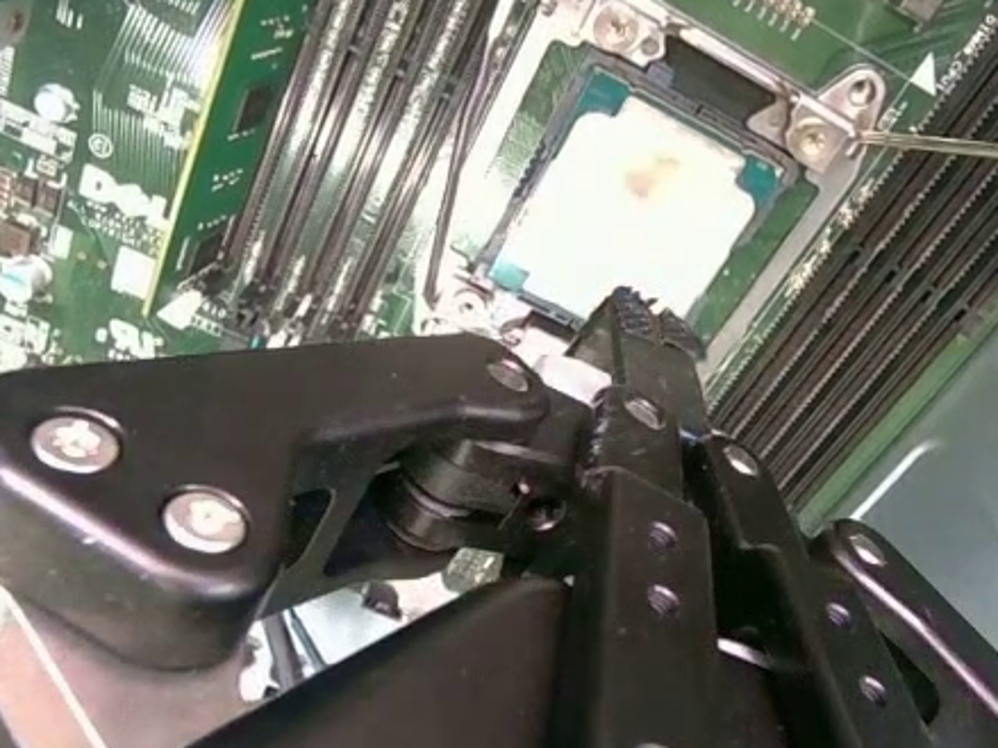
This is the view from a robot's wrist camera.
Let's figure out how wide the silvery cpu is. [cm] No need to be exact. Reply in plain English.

It's about 4 cm across.

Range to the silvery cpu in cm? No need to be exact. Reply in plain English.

The silvery cpu sits about 19 cm away.

